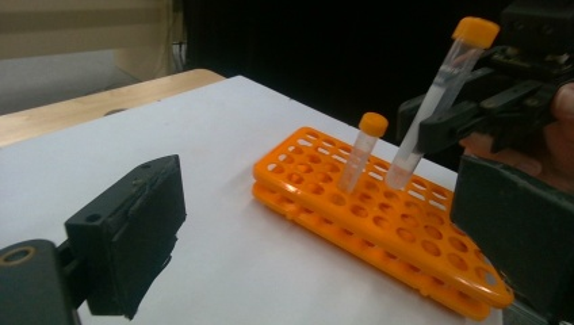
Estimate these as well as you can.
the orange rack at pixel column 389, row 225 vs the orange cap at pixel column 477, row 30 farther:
the orange rack
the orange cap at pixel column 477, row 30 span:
21 mm
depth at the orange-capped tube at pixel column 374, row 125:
237 mm
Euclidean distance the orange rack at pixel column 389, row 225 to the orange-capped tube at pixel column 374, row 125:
94 mm
